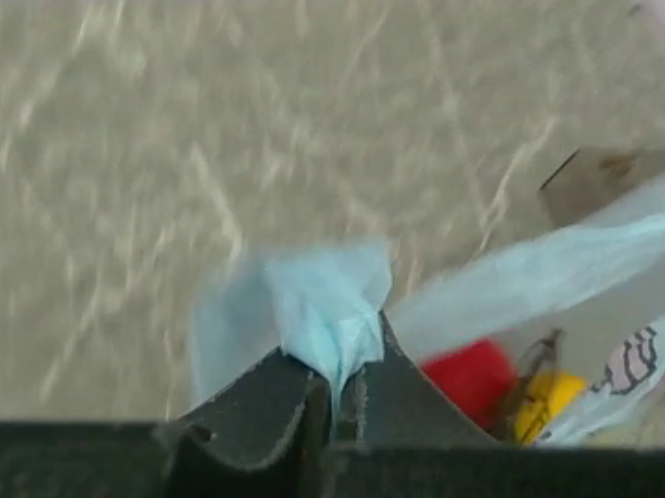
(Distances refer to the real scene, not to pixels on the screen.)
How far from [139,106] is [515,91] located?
1.304 ft

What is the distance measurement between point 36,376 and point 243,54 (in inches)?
13.35

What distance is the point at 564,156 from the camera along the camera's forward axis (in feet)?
2.462

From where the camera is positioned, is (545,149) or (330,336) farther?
(545,149)

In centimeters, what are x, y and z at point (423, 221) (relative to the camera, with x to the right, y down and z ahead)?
(8.1, -2.5, 64.4)

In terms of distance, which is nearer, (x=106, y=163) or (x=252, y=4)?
(x=106, y=163)

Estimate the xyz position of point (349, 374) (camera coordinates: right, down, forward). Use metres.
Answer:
(0.002, 0.017, 0.100)

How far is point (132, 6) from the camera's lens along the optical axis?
2.138ft

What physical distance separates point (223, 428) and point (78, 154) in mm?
527

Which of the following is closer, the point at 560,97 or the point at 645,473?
the point at 645,473

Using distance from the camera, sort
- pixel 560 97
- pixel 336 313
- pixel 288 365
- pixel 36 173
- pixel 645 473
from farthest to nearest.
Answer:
pixel 560 97 → pixel 36 173 → pixel 336 313 → pixel 288 365 → pixel 645 473

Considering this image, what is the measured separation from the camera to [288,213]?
23.65 inches

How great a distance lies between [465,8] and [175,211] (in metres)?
0.441

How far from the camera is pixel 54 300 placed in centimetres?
50.8

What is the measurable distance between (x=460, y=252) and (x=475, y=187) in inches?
3.07

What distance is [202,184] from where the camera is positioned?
589mm

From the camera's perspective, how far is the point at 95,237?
1.765ft

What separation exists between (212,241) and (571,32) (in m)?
0.548

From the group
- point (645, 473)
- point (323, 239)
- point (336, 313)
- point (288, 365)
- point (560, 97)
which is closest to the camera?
point (645, 473)

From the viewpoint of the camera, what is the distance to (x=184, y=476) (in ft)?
0.135

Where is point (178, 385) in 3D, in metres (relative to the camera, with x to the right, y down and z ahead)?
(-0.104, 0.093, 0.507)

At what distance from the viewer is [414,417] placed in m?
0.083

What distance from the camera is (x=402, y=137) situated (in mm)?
683
